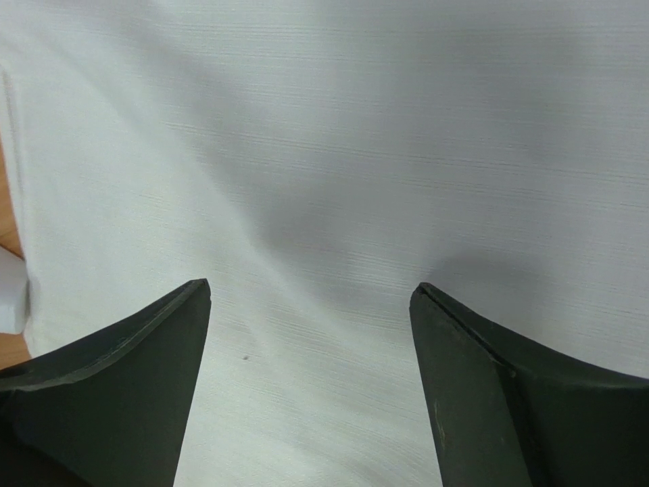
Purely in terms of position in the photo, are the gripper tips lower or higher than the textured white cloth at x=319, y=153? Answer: lower
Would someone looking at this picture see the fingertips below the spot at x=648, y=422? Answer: no
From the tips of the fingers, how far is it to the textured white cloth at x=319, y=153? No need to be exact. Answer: 0.05 metres
